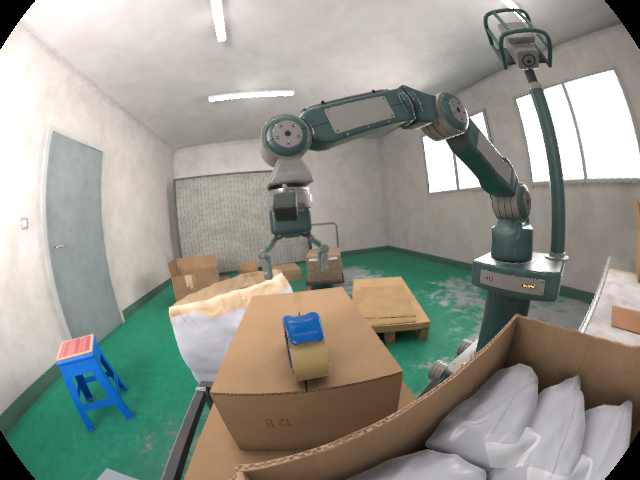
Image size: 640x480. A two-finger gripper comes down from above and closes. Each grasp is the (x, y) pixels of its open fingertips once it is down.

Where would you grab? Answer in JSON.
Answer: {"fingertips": [[280, 344], [330, 336]]}

